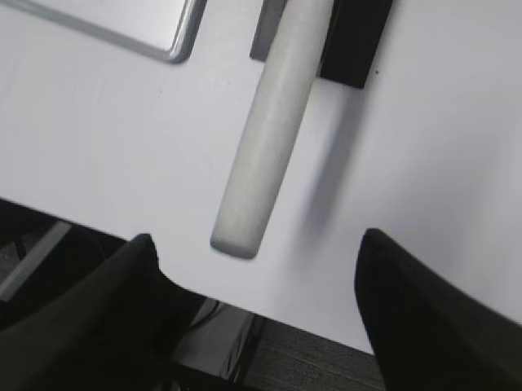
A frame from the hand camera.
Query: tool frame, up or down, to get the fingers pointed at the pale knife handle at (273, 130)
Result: up
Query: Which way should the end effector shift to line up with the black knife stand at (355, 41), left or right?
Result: right
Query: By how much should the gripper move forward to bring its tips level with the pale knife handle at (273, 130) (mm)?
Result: 24 mm
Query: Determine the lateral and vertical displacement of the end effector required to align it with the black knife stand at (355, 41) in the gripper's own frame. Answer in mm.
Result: 65 mm right, 48 mm up
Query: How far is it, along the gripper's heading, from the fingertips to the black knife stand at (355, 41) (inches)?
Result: 6.7 in
